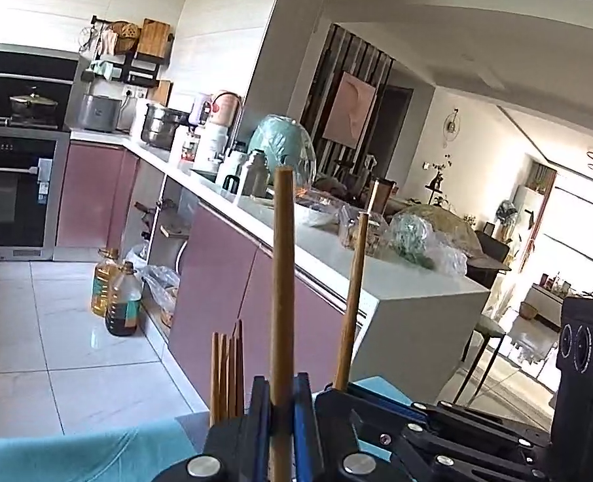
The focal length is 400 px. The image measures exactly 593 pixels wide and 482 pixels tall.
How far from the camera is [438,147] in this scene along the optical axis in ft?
15.541

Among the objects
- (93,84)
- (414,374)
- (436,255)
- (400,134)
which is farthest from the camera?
(400,134)

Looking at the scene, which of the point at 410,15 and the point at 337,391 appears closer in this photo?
the point at 337,391

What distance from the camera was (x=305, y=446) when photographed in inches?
3.34

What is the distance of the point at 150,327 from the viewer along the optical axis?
68.46 inches

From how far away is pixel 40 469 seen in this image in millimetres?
270

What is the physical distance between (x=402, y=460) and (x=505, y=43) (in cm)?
322.0

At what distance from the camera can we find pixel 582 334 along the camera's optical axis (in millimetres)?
161

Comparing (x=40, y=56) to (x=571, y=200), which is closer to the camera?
(x=40, y=56)

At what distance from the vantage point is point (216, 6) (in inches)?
82.83

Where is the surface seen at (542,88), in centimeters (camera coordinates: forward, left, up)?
(311.0, -231.8, 150.3)

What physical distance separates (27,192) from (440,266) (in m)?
2.081

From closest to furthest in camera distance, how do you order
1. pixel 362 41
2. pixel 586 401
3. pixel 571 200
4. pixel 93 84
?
pixel 586 401
pixel 93 84
pixel 362 41
pixel 571 200

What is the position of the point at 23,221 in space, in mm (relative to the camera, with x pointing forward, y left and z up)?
(1923, 1545, 150)

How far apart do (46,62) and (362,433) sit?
106.72 inches

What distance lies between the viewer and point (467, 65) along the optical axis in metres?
3.616

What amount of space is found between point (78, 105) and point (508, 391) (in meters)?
4.099

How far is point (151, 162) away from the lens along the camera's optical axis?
1742 mm

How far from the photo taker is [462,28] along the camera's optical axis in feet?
8.388

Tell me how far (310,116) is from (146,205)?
217.8 cm

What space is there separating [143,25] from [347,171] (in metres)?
2.293

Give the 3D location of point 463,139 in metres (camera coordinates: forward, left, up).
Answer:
(4.933, -2.213, 1.378)

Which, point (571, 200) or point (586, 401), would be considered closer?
point (586, 401)
